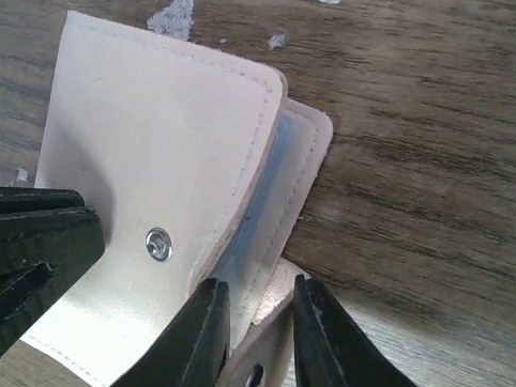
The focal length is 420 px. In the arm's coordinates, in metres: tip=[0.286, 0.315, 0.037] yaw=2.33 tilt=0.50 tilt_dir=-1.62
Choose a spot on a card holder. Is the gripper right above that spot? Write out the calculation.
Card holder: at (178, 137)
Going straight down, the gripper lands at: (260, 303)
Gap right in the picture ≈ -0.020 m
Gap up in the picture ≈ 0.038 m
Picture right, in the arm's axes = (cos(yaw), sin(yaw)) = (cos(2.33), sin(2.33)) = (-0.688, 0.725)
Picture up, in the arm's axes = (-sin(yaw), cos(yaw)) = (-0.725, -0.688)
Move = gap right * picture right + gap up * picture up = -0.020 * (-0.688, 0.725) + 0.038 * (-0.725, -0.688) = (-0.014, -0.041) m
New position = tip + move = (0.286, 0.315) + (-0.014, -0.041) = (0.272, 0.274) m
Distance to move = sqrt((-0.014)^2 + (-0.041)^2) = 0.043 m
Lined up (within 0.02 m)? 0.043 >= 0.02, so no
